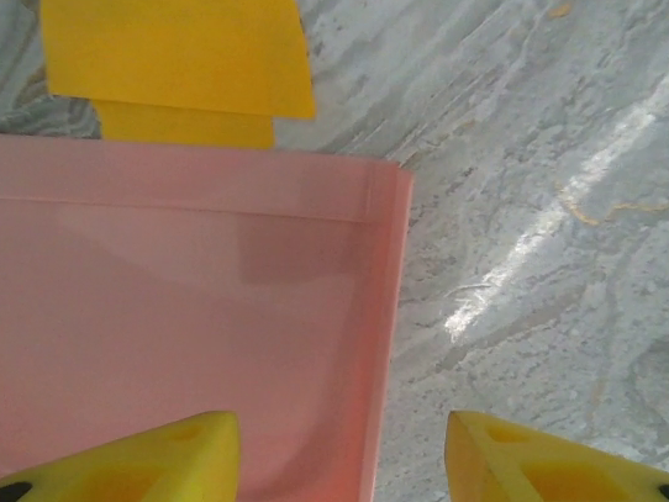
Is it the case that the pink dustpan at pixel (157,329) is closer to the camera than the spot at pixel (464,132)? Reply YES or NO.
NO

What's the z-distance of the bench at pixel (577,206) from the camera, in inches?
4.8 inches

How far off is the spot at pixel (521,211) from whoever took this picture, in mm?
123 millimeters

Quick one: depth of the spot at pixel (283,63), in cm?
11.3 centimeters

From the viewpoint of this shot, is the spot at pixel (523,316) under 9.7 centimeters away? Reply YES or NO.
NO

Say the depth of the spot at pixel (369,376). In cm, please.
14.2 centimeters

